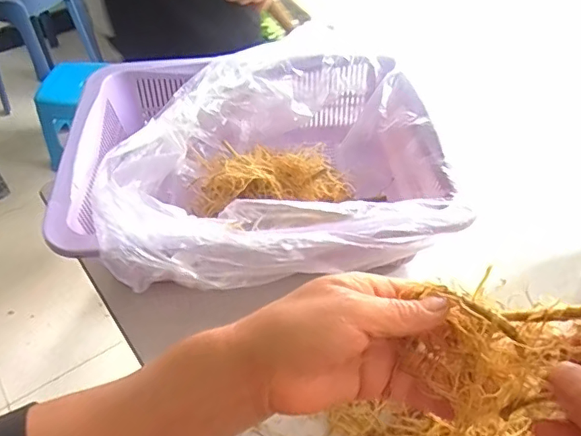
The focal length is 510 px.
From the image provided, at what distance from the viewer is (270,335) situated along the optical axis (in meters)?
0.272

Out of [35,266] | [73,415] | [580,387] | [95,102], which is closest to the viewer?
[580,387]

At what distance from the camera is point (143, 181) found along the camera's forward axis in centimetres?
48.1

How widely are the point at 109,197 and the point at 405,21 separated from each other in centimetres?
215.4

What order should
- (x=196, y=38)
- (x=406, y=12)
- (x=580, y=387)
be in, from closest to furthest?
(x=580, y=387), (x=196, y=38), (x=406, y=12)

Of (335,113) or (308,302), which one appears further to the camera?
(335,113)

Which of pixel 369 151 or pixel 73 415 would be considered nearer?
pixel 73 415

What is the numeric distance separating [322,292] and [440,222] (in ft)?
0.492

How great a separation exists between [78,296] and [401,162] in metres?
1.049

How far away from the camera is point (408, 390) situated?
304 millimetres

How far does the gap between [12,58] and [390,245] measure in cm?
193.3

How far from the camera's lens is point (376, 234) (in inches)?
15.37

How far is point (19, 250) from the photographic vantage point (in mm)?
1387

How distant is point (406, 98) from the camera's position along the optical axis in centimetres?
51.2

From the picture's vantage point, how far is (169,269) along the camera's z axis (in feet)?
1.201

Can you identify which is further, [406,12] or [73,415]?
[406,12]

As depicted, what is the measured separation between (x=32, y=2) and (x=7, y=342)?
102.0cm

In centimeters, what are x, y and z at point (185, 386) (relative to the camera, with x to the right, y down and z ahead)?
(-5.9, 9.4, 28.2)

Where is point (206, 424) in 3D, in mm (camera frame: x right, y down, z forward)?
(-47, 116, 285)

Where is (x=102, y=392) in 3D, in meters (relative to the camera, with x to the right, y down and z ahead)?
(-0.113, 0.105, 0.302)

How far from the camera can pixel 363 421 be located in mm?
387

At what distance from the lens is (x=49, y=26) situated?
1963 mm

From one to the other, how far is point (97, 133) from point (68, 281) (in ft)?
3.054
